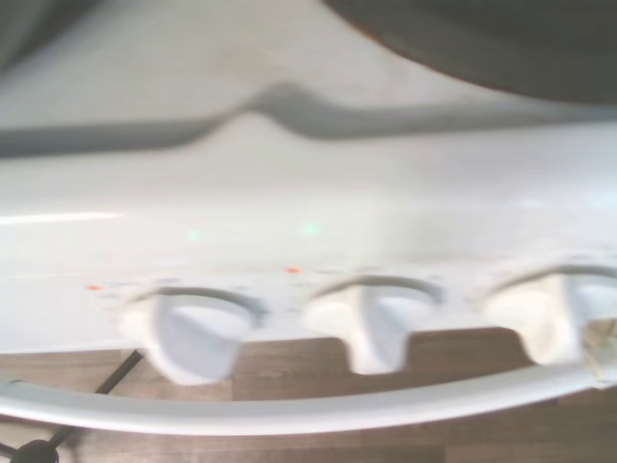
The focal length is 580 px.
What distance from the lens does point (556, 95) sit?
170 millimetres

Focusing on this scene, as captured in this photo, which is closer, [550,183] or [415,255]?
[550,183]

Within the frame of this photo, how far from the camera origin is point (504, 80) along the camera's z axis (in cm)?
17.0

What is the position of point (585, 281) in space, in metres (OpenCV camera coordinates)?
(0.091, 0.016, 0.198)

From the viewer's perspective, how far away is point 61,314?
226mm

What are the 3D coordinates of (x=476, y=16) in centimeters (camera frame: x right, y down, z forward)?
(4.6, -6.3, 16.8)

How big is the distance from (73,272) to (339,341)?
0.931 metres

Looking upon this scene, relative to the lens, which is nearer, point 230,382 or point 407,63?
point 407,63

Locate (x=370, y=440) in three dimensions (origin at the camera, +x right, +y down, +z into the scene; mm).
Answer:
(102, 386, 1093)

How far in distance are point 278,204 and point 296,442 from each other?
1.017 meters

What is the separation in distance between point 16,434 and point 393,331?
1146mm

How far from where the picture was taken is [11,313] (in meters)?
0.224

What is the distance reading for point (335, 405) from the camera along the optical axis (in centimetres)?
31.4

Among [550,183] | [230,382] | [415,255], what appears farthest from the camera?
[230,382]

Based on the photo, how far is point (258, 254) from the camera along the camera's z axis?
18.3 centimetres

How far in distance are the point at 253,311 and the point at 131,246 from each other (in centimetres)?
6.5

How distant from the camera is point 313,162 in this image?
0.165m

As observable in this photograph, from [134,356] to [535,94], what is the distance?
1.038m

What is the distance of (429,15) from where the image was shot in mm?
168

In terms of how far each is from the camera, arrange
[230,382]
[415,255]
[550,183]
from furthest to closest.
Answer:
1. [230,382]
2. [415,255]
3. [550,183]

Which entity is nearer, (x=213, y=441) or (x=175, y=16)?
(x=175, y=16)

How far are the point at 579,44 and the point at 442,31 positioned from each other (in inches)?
1.58

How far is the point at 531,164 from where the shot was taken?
163 mm
